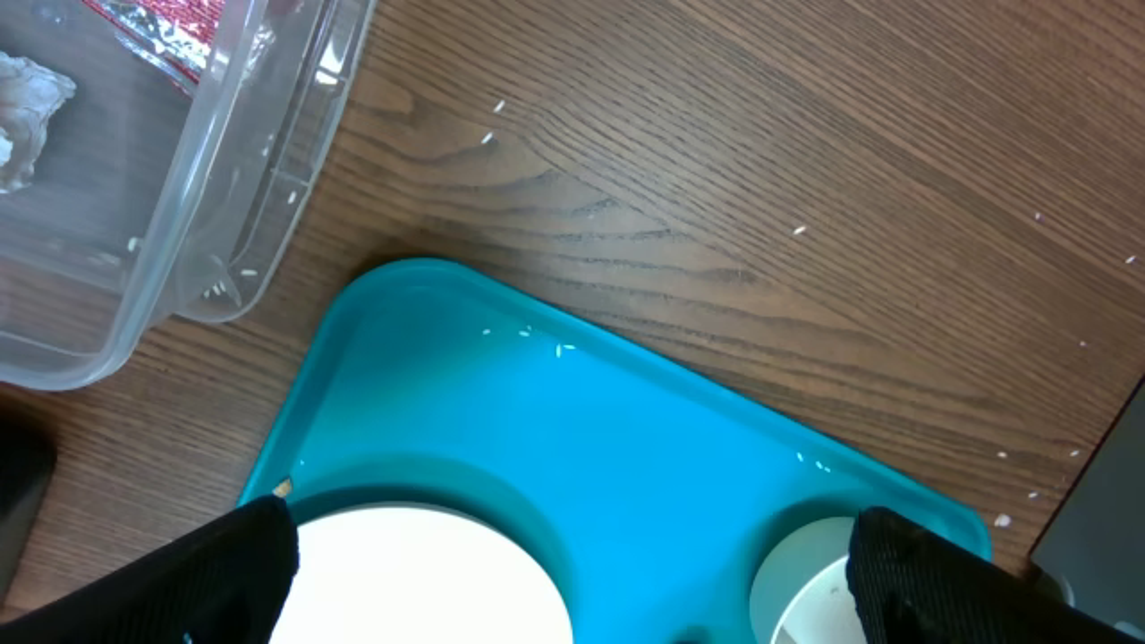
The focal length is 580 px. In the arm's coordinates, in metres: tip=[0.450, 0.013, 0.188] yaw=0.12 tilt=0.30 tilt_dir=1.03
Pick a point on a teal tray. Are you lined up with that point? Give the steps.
Teal tray: pixel (474, 405)
Spot straight below the gripper: (497, 310)
Error right in the image ≈ -0.012 m
Error up in the image ≈ -0.048 m
Image right, in the arm's axes = (cos(yaw), sin(yaw)) = (cos(0.12), sin(0.12)) = (0.993, 0.120)
Image up, in the arm's axes = (-sin(yaw), cos(yaw)) = (-0.120, 0.993)
Move = error right * image right + error up * image up = -0.012 * (0.993, 0.120) + (-0.048) * (-0.120, 0.993) = (-0.006, -0.049) m
Target = tip + move = (0.450, 0.013) + (-0.006, -0.049) = (0.444, -0.036) m
Distance to move = sqrt((-0.006)^2 + (-0.049)^2) = 0.049 m
Lined up (within 0.02 m)? 0.049 >= 0.02, so no
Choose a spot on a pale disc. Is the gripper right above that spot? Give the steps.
Pale disc: pixel (415, 578)
Spot straight below the gripper: (497, 310)
Error right in the image ≈ -0.045 m
Error up in the image ≈ -0.136 m
Image right, in the arm's axes = (cos(yaw), sin(yaw)) = (cos(0.12), sin(0.12)) = (0.993, 0.120)
Image up, in the arm's axes = (-sin(yaw), cos(yaw)) = (-0.120, 0.993)
Move = error right * image right + error up * image up = -0.045 * (0.993, 0.120) + (-0.136) * (-0.120, 0.993) = (-0.028, -0.140) m
Target = tip + move = (0.450, 0.013) + (-0.028, -0.140) = (0.422, -0.127) m
Distance to move = sqrt((-0.028)^2 + (-0.140)^2) = 0.143 m
Lined up (within 0.02 m)? 0.143 >= 0.02, so no
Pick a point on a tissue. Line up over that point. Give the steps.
Tissue: pixel (38, 88)
Spot straight below the gripper: (497, 310)
Error right in the image ≈ -0.172 m
Error up in the image ≈ 0.091 m
Image right, in the arm's axes = (cos(yaw), sin(yaw)) = (cos(0.12), sin(0.12)) = (0.993, 0.120)
Image up, in the arm's axes = (-sin(yaw), cos(yaw)) = (-0.120, 0.993)
Move = error right * image right + error up * image up = -0.172 * (0.993, 0.120) + 0.091 * (-0.120, 0.993) = (-0.182, 0.070) m
Target = tip + move = (0.450, 0.013) + (-0.182, 0.070) = (0.268, 0.083) m
Distance to move = sqrt((-0.182)^2 + 0.070^2) = 0.195 m
Lined up to begin with (within 0.02 m)? 0.195 >= 0.02, so no
